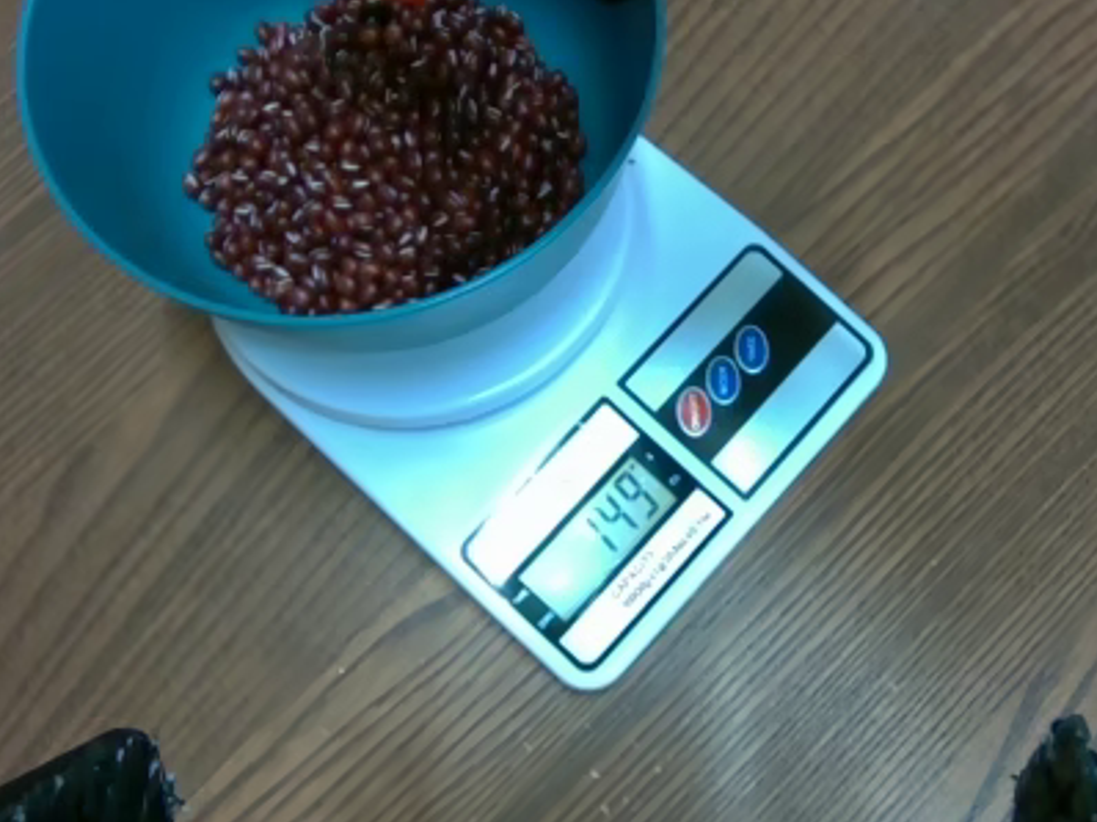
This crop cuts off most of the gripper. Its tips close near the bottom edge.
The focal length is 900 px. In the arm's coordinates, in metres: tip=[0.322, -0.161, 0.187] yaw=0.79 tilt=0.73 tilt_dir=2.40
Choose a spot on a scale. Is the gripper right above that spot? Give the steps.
Scale: pixel (580, 445)
Going straight down, the gripper lands at: (621, 738)
Error right in the picture: about -0.012 m
Error up in the picture: about 0.089 m
Picture right, in the arm's axes = (cos(yaw), sin(yaw)) = (cos(0.79), sin(0.79)) = (0.704, 0.710)
Picture up, in the arm's axes = (-sin(yaw), cos(yaw)) = (-0.710, 0.704)
Move = error right * picture right + error up * picture up = -0.012 * (0.704, 0.710) + 0.089 * (-0.710, 0.704) = (-0.072, 0.054) m
New position = tip + move = (0.322, -0.161) + (-0.072, 0.054) = (0.250, -0.107) m
Distance to move = sqrt((-0.072)^2 + 0.054^2) = 0.090 m
Lined up (within 0.02 m)? 0.090 >= 0.02, so no
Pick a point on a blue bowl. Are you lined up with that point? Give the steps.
Blue bowl: pixel (133, 31)
Going straight down, the gripper lands at: (621, 738)
Error right in the picture: about -0.140 m
Error up in the picture: about 0.197 m
Picture right, in the arm's axes = (cos(yaw), sin(yaw)) = (cos(0.79), sin(0.79)) = (0.704, 0.710)
Picture up, in the arm's axes = (-sin(yaw), cos(yaw)) = (-0.710, 0.704)
Move = error right * picture right + error up * picture up = -0.140 * (0.704, 0.710) + 0.197 * (-0.710, 0.704) = (-0.238, 0.039) m
New position = tip + move = (0.322, -0.161) + (-0.238, 0.039) = (0.084, -0.122) m
Distance to move = sqrt((-0.238)^2 + 0.039^2) = 0.241 m
Lined up (within 0.02 m)? 0.241 >= 0.02, so no
